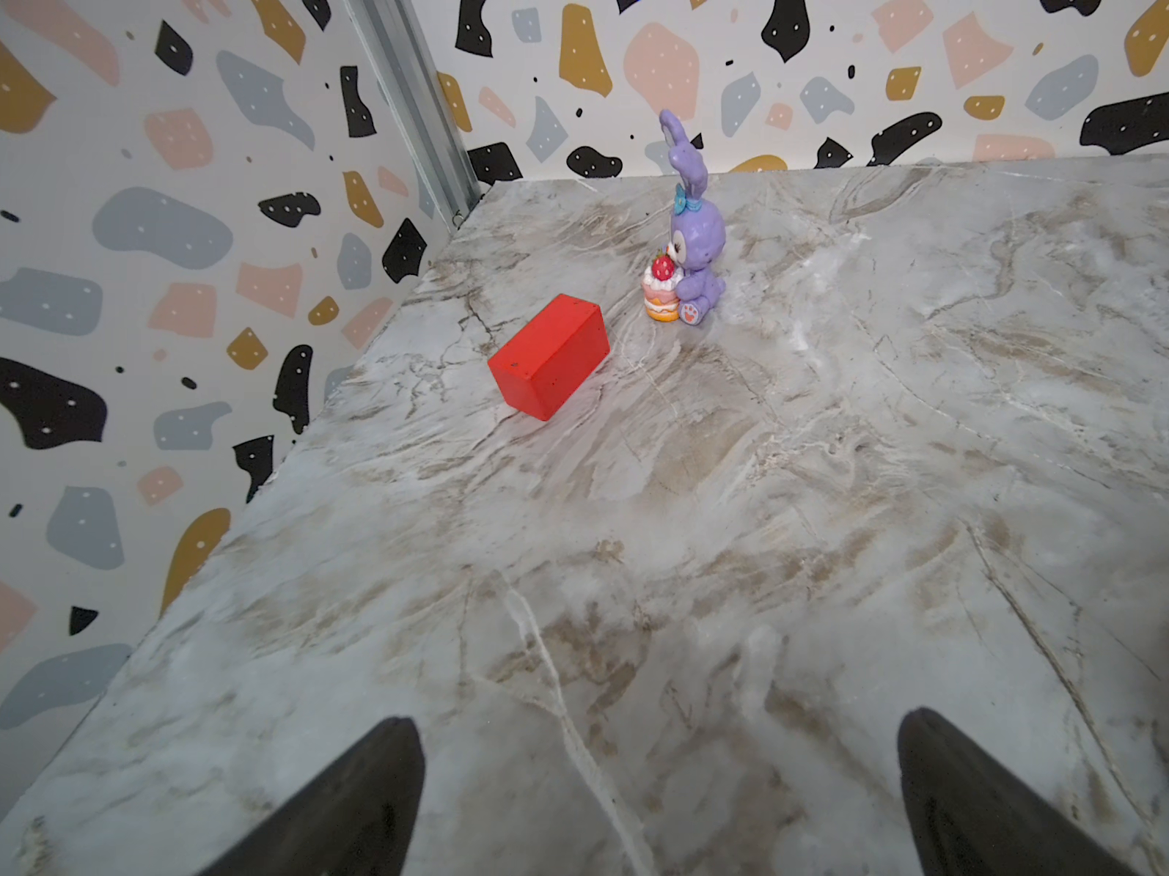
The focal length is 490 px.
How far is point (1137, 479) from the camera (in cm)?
18.8
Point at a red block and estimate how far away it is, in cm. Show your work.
Position in the image: (548, 359)
Edge pixels: (506, 402), (599, 308)
Size in pixels = √((599 − 506)² + (402 − 308)²) = 132 px
Physical size ≈ 6.4 cm
Depth = focal length × physical size / size in pixels = 490 × 6.4 / 132 = 23.8 cm
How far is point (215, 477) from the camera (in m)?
0.285
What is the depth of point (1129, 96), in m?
0.322
